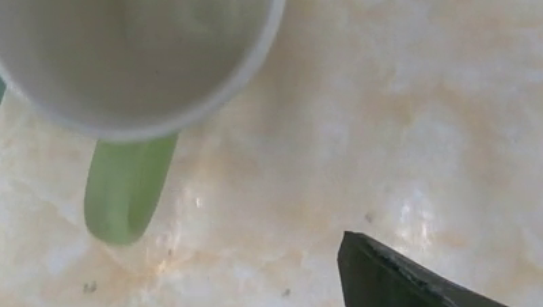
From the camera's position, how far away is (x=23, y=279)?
0.831 ft

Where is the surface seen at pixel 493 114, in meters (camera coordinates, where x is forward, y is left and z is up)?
(0.249, -0.086, 0.015)

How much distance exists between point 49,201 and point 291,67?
0.120 meters

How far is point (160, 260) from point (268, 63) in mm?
96

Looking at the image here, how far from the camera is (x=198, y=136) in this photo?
248 mm

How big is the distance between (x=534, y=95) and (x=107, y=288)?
19.4 cm

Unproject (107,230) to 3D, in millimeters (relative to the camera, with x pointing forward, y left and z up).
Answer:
(168, 48, -23)

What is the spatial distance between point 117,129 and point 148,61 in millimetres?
103

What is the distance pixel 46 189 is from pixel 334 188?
12.5 cm

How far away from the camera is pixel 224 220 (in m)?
0.252

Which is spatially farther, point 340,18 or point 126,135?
point 340,18

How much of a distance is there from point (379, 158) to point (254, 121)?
0.053 m

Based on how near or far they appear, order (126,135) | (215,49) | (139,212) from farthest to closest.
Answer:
(215,49)
(139,212)
(126,135)

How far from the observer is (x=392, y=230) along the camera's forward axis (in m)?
0.253

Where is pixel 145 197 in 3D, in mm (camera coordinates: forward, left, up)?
(179, 39, -14)

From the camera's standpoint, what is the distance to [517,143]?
0.821ft

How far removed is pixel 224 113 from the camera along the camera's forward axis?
0.811 feet

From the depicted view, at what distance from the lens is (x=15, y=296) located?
0.834 ft

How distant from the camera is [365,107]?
0.813 feet

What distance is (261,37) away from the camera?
14.5 cm

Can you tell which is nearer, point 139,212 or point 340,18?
point 139,212

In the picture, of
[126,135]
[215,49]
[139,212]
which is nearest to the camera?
[126,135]
